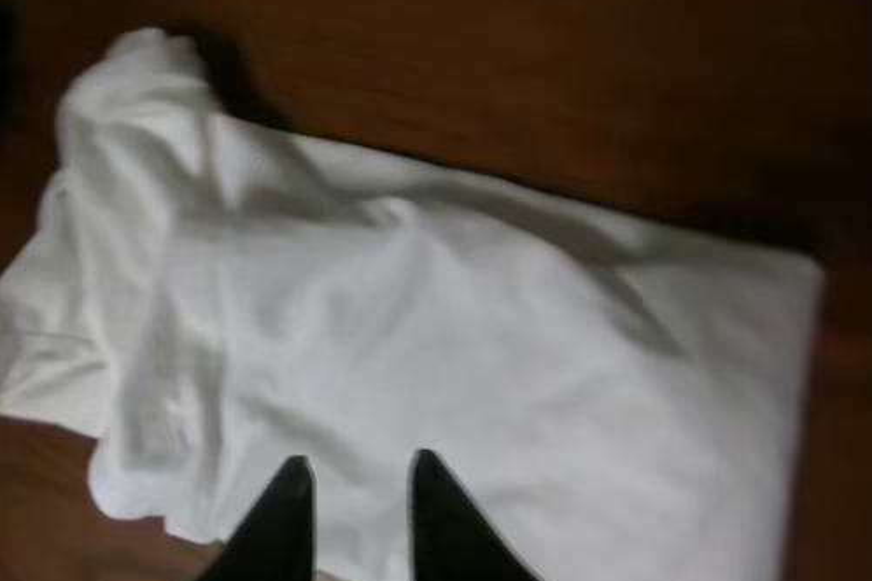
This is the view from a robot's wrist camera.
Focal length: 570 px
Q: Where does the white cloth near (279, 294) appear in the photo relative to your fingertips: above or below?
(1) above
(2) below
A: (1) above
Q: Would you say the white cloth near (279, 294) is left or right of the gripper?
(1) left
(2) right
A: (1) left
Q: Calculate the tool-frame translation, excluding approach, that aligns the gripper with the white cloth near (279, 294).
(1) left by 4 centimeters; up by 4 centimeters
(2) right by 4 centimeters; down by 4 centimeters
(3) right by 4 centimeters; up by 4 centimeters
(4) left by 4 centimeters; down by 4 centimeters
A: (4) left by 4 centimeters; down by 4 centimeters
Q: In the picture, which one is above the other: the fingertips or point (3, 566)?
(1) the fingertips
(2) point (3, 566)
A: (1) the fingertips
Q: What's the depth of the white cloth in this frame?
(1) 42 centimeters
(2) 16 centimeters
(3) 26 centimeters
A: (3) 26 centimeters
